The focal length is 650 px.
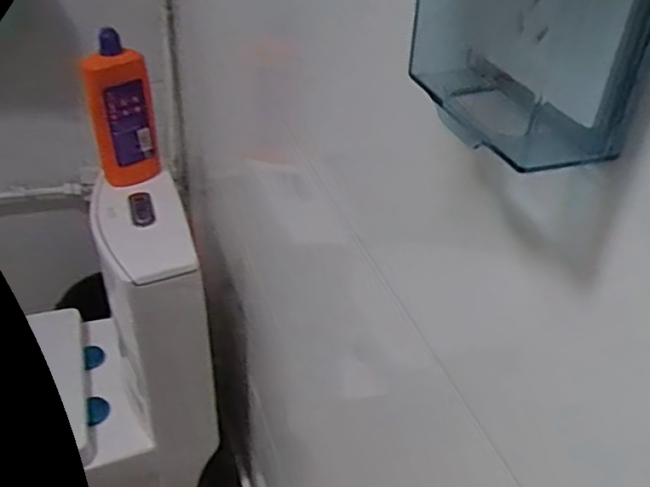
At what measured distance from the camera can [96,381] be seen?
119.4 centimetres

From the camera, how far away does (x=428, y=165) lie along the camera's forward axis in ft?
5.053

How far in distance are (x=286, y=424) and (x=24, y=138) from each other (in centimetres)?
76.4

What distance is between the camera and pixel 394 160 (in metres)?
1.560

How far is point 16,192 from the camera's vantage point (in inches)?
53.94

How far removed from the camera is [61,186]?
4.481 feet

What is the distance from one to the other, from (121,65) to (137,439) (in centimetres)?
63.0

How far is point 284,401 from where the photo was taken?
4.281 ft

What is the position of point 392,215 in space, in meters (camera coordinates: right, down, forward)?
(0.169, -0.070, 1.633)

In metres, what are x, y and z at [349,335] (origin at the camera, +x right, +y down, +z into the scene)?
(0.048, 0.178, 1.266)

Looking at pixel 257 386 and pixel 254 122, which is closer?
pixel 257 386

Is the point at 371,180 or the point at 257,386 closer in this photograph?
the point at 257,386

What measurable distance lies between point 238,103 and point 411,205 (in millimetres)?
491

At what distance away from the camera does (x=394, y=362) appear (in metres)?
1.194

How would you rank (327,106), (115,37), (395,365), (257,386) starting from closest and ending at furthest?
(115,37) < (395,365) < (257,386) < (327,106)

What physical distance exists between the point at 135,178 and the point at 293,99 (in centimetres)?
54.1

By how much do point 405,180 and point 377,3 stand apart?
0.531m

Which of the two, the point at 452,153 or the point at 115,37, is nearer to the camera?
the point at 115,37

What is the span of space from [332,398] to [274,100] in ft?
2.291

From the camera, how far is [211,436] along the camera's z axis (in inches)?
45.37

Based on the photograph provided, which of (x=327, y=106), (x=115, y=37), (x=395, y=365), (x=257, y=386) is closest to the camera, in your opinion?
(x=115, y=37)

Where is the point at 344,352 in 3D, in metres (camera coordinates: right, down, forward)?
(0.038, 0.211, 1.266)

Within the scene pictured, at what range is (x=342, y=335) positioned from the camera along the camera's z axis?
127.4 cm
